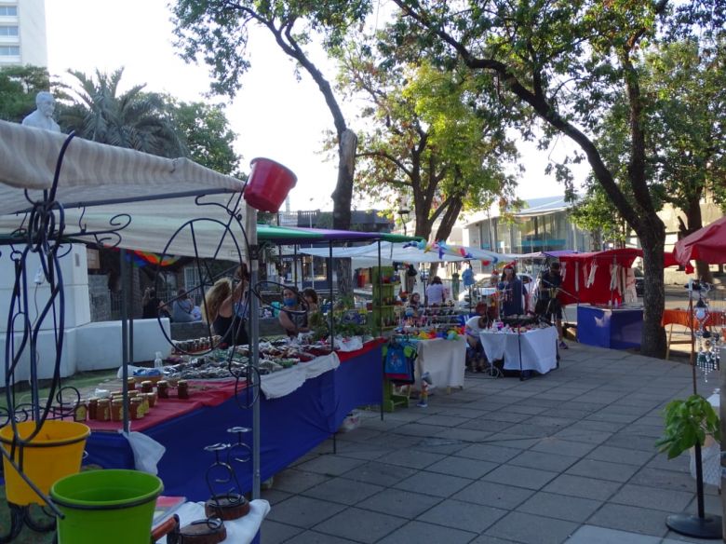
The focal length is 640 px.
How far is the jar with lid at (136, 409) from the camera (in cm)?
399.0
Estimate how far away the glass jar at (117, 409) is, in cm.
395.8
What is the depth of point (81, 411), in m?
4.02
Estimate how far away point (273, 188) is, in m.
3.46
